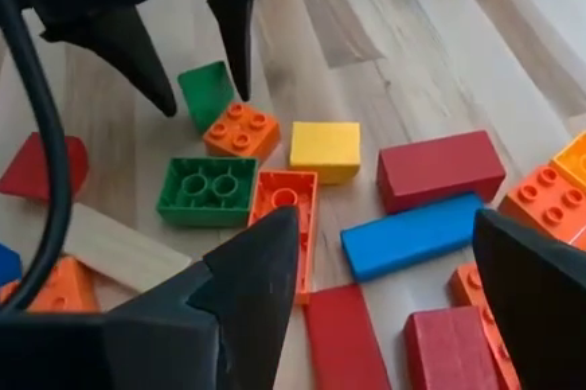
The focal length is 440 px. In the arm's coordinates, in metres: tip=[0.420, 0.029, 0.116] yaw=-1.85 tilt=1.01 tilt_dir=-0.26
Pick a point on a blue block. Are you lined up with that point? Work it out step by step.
Blue block: pixel (414, 236)
Spot straight below the gripper: (381, 345)
Error right in the image ≈ 0.018 m
Error up in the image ≈ 0.048 m
Image right, in the arm's axes = (cos(yaw), sin(yaw)) = (cos(-1.85), sin(-1.85)) = (-0.276, -0.961)
Image up, in the arm's axes = (-sin(yaw), cos(yaw)) = (0.961, -0.276)
Move = error right × image right + error up × image up = 0.018 × (-0.276, -0.961) + 0.048 × (0.961, -0.276) = (0.041, -0.031) m
New position = tip + move = (0.420, 0.029) + (0.041, -0.031) = (0.461, -0.002) m
Length of the move = √(0.041² + (-0.031)²) = 0.051 m
Lined up (within 0.02 m)? 0.051 ≥ 0.02, so no
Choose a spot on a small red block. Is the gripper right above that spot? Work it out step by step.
Small red block: pixel (23, 182)
Spot straight below the gripper: (381, 345)
Error right in the image ≈ -0.187 m
Error up in the image ≈ 0.073 m
Image right, in the arm's axes = (cos(yaw), sin(yaw)) = (cos(-1.85), sin(-1.85)) = (-0.276, -0.961)
Image up, in the arm's axes = (-sin(yaw), cos(yaw)) = (0.961, -0.276)
Move = error right × image right + error up × image up = -0.187 × (-0.276, -0.961) + 0.073 × (0.961, -0.276) = (0.122, 0.160) m
New position = tip + move = (0.420, 0.029) + (0.122, 0.160) = (0.542, 0.189) m
Length of the move = √(0.122² + 0.160²) = 0.201 m
Lined up (within 0.02 m)? 0.201 ≥ 0.02, so no
